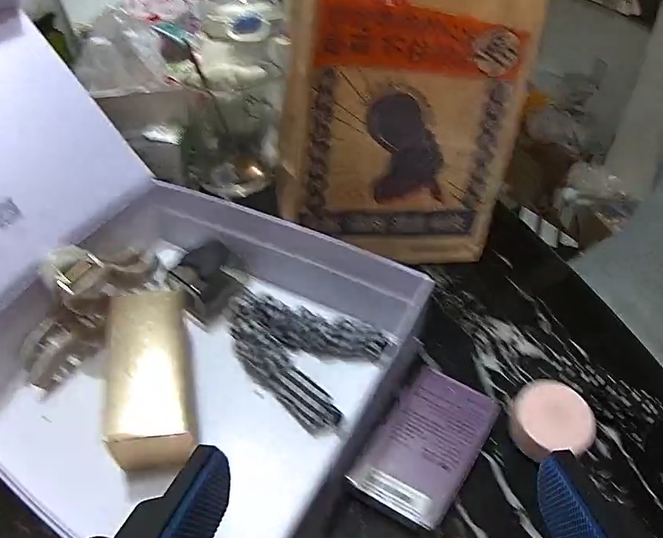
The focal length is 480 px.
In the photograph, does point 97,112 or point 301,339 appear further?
point 97,112

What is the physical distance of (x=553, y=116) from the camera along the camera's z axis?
1744mm

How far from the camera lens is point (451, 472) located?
0.225 m

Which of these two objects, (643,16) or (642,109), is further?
(643,16)

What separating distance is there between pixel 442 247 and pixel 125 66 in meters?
0.341

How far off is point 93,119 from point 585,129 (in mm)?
2006

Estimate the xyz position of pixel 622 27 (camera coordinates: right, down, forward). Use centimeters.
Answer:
(124.1, -112.7, 164.4)

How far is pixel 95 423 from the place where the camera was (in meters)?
0.248

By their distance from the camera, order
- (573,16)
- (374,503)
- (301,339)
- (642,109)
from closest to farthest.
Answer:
1. (374,503)
2. (301,339)
3. (642,109)
4. (573,16)

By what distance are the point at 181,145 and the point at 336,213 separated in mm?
152

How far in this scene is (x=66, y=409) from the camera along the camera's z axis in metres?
0.252

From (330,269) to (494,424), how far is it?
0.465 feet

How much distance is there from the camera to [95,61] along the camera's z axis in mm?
380

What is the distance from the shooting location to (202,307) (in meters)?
0.300

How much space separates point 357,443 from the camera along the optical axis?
8.95 inches

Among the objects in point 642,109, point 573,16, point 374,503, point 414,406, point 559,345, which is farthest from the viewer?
point 573,16

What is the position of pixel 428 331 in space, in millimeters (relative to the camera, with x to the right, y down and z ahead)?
(66, 42, 321)

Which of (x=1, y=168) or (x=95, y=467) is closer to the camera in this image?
(x=95, y=467)

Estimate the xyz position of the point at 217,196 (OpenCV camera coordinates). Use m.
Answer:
(-0.105, -0.068, 0.432)

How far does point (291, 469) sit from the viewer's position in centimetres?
23.7

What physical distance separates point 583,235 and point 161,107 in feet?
4.784

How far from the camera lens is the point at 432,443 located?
238 millimetres

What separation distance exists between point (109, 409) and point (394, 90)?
0.242m
